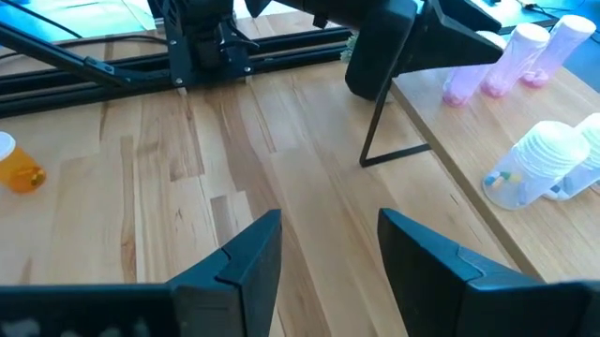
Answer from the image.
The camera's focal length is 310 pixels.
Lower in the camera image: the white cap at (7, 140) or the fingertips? The fingertips
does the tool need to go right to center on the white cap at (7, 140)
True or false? False
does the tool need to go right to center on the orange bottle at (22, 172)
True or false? False
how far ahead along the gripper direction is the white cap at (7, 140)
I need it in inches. About 8.8 inches
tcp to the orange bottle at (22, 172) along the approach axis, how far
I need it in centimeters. About 23.2 centimeters
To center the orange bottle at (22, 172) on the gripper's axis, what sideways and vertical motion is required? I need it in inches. Left 13.5 inches and down 2.8 inches
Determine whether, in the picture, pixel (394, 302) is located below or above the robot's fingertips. Below
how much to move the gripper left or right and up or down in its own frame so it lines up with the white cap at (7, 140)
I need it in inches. Left 13.3 inches and down 1.2 inches
